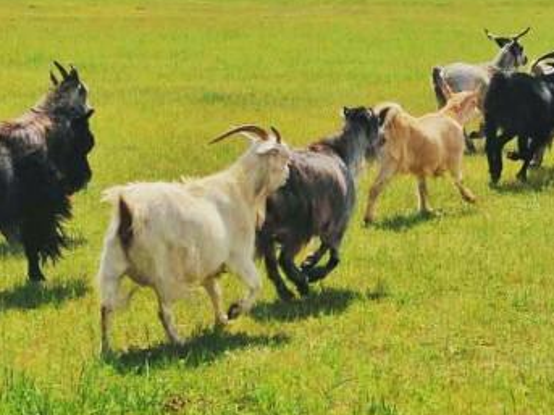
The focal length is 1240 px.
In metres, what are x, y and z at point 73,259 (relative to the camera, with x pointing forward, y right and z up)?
(12.60, -2.05, -0.52)

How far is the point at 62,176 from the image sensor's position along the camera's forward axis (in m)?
12.5

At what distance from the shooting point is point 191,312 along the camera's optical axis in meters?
10.6

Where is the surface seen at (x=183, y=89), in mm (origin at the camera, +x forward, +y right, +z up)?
(26706, -2007, 2533)

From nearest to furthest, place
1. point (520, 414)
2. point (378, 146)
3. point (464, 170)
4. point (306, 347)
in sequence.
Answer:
point (520, 414) → point (306, 347) → point (378, 146) → point (464, 170)

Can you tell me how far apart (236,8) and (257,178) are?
137 feet

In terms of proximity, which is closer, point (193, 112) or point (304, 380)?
point (304, 380)

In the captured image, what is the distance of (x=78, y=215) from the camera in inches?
578

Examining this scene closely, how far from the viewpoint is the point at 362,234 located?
13.6 metres

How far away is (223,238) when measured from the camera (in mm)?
9418

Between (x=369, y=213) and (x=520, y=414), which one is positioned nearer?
(x=520, y=414)

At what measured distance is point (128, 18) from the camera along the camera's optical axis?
45443 millimetres

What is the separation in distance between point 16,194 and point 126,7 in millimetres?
40342

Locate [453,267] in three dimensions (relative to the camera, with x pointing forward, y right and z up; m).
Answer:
(11.95, 1.71, -0.58)

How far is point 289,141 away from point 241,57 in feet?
44.6

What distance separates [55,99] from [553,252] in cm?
532

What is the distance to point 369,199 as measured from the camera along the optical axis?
14.3 meters

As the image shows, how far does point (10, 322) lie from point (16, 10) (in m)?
40.0

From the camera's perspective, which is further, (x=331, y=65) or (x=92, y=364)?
(x=331, y=65)

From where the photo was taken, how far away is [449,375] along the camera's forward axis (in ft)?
29.0

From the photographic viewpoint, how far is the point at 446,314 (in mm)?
10365

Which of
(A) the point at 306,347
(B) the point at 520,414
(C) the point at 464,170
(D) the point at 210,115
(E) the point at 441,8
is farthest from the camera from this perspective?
(E) the point at 441,8

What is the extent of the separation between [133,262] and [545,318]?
3.57 m
